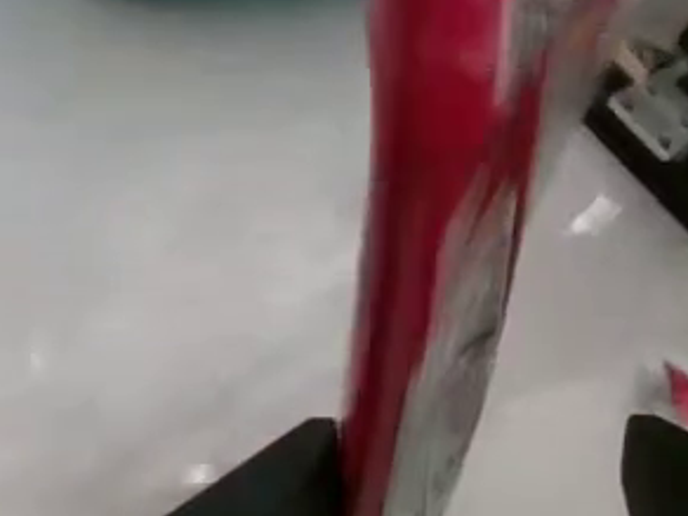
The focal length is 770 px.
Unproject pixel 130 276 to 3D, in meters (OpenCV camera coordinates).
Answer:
(-0.059, 0.006, 0.221)

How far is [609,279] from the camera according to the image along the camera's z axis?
1.165 feet

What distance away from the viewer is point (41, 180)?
0.750 ft

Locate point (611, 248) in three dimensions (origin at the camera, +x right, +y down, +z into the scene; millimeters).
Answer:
(135, -5, 375)

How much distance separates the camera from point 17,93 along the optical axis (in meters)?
0.246

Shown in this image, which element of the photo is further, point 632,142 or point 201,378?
point 632,142

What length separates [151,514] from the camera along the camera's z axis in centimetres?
17.8

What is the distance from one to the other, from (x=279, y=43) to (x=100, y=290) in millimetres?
165

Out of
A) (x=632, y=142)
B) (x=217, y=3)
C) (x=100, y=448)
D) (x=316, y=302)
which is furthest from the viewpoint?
(x=632, y=142)

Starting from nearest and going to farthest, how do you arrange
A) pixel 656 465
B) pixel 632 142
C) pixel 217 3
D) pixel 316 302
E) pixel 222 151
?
pixel 656 465, pixel 316 302, pixel 222 151, pixel 217 3, pixel 632 142

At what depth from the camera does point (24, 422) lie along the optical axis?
0.179 meters

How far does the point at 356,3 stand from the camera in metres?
0.400

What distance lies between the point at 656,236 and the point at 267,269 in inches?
10.07

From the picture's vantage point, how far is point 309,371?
0.230 meters

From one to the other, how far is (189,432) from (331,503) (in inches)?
4.29

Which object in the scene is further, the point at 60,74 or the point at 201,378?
the point at 60,74

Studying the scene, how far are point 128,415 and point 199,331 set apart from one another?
0.036 metres

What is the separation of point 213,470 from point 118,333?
0.147 ft

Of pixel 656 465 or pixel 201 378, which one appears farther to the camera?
pixel 201 378

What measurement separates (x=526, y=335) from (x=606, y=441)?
51mm

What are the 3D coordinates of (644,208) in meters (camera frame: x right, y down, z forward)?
(0.172, -0.028, 0.426)

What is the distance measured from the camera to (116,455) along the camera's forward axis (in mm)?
184

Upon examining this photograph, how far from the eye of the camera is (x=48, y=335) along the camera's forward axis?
0.643 ft
